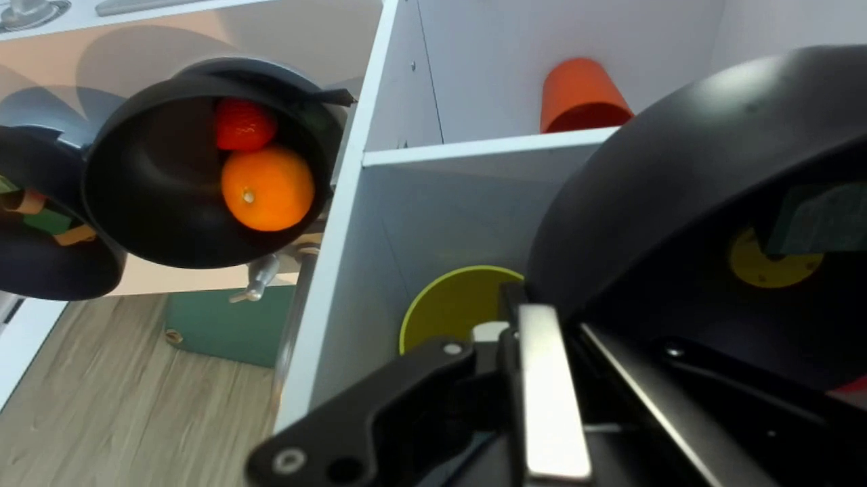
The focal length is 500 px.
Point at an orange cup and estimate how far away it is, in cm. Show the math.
Pixel: (586, 95)
Opposite edges: (542, 97), (618, 89)
Size in the image = sqrt((618 - 542)^2 + (97 - 89)^2) = 76 px
Real size ≈ 6.0 cm
Distance = focal length * real size / size in the image = 500 * 6.0 / 76 = 39.5 cm
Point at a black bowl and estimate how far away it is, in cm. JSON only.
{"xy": [643, 182], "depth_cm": 11.7}
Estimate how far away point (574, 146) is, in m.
0.199
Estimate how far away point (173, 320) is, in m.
1.397
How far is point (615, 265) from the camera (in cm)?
11.5
